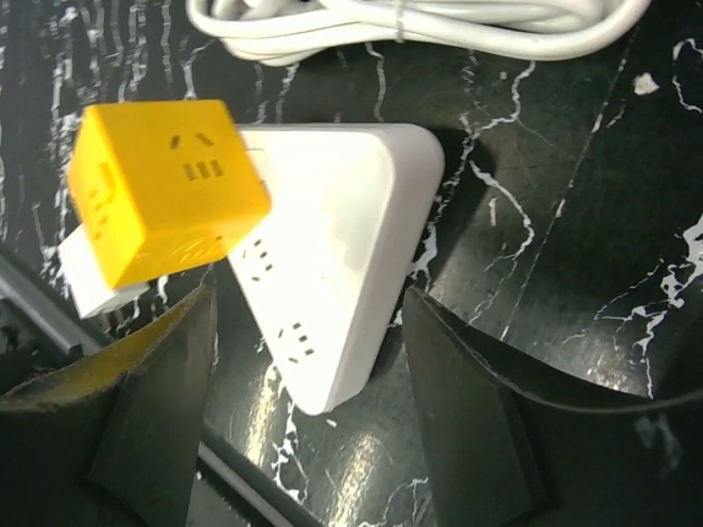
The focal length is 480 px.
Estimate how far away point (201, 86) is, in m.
0.280
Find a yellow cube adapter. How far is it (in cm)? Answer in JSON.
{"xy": [168, 190], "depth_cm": 18.1}
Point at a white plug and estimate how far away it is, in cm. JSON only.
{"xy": [320, 269], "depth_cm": 19.4}
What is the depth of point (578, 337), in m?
0.179
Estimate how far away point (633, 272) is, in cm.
16.5
